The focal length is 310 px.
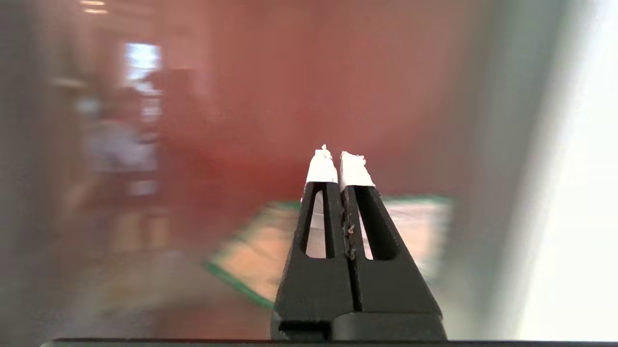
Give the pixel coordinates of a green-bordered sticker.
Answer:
(251,250)

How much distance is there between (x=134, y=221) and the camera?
22.5 centimetres

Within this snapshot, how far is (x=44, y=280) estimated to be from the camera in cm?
22.7
